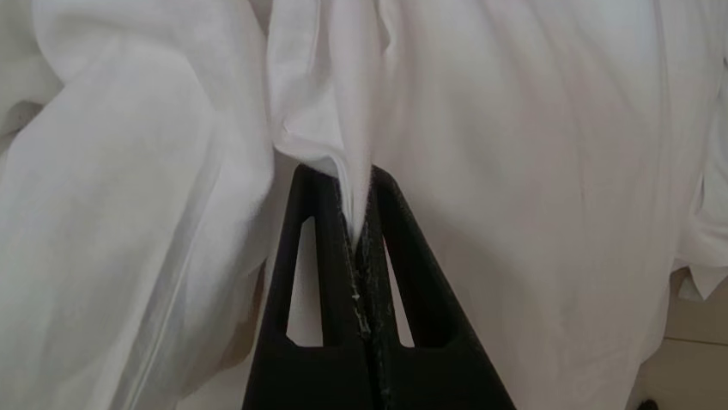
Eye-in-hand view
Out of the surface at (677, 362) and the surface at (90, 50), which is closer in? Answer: surface at (90, 50)
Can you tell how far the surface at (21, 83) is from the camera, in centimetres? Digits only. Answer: 12.6
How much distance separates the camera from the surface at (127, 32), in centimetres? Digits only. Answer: 11.9
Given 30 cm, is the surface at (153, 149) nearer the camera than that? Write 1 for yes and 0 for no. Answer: 1
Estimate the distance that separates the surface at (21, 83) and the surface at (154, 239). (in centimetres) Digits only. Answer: 5.4
